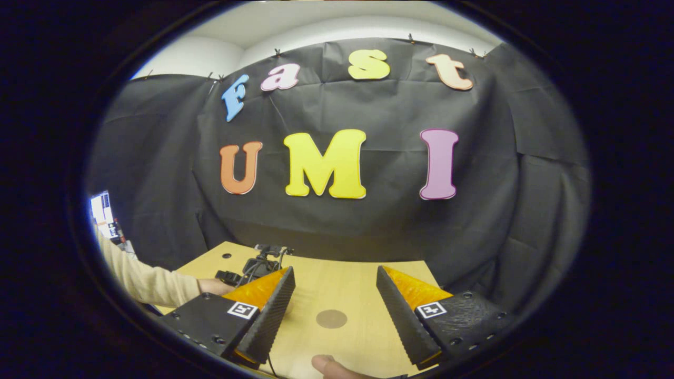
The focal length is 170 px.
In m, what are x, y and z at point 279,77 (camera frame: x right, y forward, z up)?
(-0.333, 0.688, 0.762)

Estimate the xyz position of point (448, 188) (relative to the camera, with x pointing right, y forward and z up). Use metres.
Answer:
(0.449, 0.580, 0.032)

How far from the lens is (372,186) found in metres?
0.662

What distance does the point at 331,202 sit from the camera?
2.349 feet

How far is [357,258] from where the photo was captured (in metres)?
0.741

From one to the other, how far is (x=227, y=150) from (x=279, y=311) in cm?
103.8

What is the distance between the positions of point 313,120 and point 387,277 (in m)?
0.752

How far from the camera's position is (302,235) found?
0.759 meters

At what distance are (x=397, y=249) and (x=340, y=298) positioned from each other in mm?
358

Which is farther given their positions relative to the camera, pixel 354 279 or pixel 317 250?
pixel 317 250

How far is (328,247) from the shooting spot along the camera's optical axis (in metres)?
0.747

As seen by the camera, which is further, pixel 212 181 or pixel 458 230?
pixel 212 181

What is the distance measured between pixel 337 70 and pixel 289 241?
100.7 centimetres

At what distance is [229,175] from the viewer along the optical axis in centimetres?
82.2

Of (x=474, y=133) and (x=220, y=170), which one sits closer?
(x=474, y=133)

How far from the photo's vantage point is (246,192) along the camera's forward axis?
810mm

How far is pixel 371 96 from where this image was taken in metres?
0.626

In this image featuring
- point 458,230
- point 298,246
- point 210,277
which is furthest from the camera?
point 298,246

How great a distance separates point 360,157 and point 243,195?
647 mm

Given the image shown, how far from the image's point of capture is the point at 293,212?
76.0 cm

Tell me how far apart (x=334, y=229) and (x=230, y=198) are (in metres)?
0.626

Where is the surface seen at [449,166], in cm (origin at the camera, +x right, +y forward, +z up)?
(44.5, 56.1, 13.0)

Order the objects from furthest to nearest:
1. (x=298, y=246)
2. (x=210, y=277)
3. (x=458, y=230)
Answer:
(x=298, y=246) → (x=458, y=230) → (x=210, y=277)
